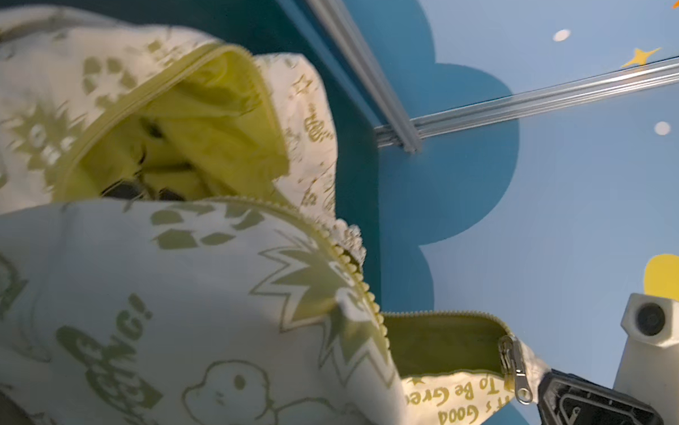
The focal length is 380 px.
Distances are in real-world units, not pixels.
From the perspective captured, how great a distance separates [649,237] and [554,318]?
0.708 feet

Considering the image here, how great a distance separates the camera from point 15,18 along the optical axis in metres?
0.22

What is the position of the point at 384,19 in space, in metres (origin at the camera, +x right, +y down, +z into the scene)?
(0.072, -0.272, 0.586)

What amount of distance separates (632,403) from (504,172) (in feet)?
1.95

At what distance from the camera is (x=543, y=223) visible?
685mm

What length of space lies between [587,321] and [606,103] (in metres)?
0.39

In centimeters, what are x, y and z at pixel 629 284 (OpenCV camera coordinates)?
(51.6, 11.9, 59.8)

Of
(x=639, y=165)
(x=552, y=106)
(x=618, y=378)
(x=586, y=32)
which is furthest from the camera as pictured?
(x=552, y=106)

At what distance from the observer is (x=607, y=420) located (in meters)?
0.20

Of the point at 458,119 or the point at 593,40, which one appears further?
the point at 458,119

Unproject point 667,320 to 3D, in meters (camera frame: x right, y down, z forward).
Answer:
(0.219, 0.067, 0.220)

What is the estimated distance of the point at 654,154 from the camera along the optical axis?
2.030ft

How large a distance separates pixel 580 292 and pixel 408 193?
1.266ft

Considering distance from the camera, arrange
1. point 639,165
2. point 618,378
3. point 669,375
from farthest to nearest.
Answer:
point 639,165 → point 618,378 → point 669,375

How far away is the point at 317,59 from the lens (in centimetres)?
64.6

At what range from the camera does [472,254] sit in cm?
73.5

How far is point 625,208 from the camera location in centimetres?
62.4

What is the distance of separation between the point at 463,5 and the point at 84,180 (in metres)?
0.52

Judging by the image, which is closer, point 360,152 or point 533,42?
point 533,42

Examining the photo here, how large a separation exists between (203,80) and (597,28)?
1.990 ft

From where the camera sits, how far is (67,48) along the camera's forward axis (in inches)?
9.22

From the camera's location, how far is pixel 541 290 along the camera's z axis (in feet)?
2.18

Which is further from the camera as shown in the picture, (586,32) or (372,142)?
(372,142)
